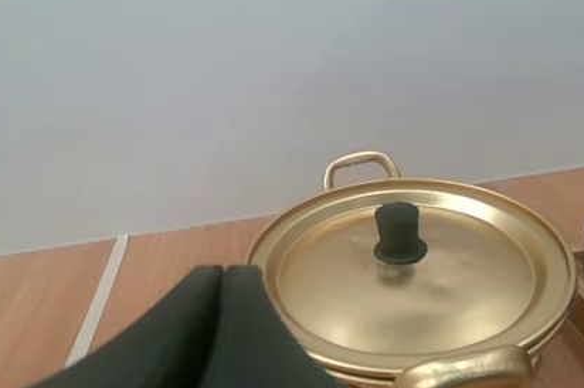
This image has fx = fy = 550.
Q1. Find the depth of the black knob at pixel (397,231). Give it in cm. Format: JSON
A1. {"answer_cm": 28.2}

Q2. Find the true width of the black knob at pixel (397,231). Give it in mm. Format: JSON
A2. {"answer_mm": 21}

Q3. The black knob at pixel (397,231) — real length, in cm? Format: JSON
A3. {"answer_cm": 3.3}

